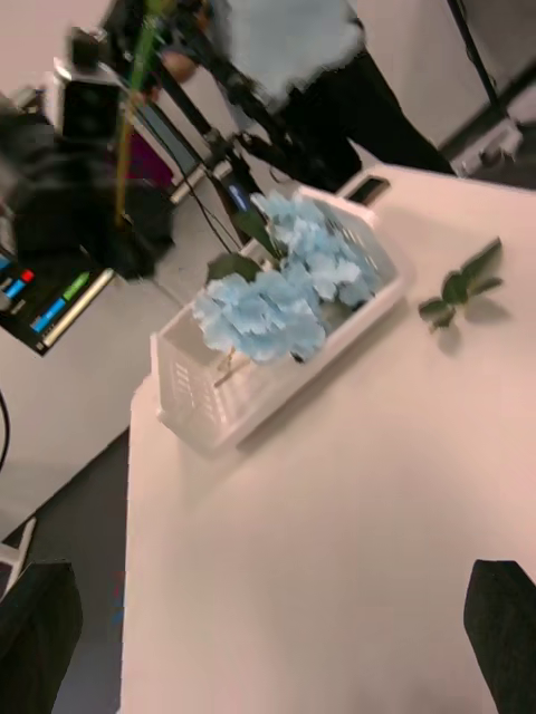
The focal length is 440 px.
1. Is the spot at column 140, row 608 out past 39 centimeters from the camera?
yes
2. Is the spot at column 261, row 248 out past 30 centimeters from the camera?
yes
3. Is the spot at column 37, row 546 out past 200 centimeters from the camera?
yes
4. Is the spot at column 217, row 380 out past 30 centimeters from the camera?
yes
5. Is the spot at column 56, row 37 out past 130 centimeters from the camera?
yes
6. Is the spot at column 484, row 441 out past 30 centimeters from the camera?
yes
